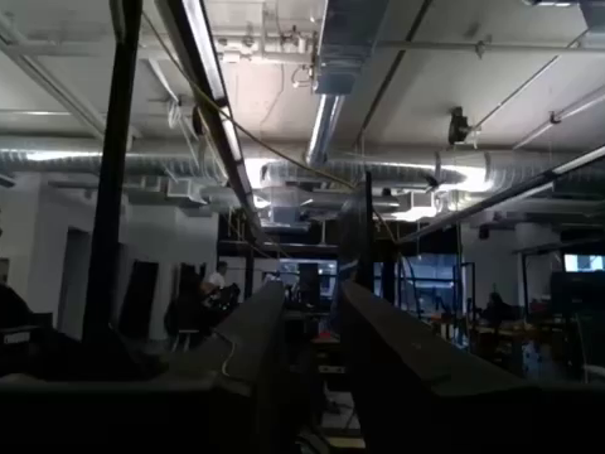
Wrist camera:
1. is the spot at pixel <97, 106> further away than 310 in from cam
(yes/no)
No.
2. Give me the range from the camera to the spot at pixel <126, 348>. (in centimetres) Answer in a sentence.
The distance from the camera to the spot at pixel <126, 348> is 73.6 cm.
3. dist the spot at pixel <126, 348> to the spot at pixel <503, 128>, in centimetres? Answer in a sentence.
The 3D distance between the spot at pixel <126, 348> and the spot at pixel <503, 128> comes to 419.0 cm.
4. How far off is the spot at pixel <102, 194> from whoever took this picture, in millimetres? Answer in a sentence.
The camera sees the spot at pixel <102, 194> at a depth of 766 mm.
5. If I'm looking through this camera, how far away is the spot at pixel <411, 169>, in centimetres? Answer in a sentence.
The range from the camera to the spot at pixel <411, 169> is 451.9 cm.
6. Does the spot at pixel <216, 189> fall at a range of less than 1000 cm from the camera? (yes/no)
Yes.
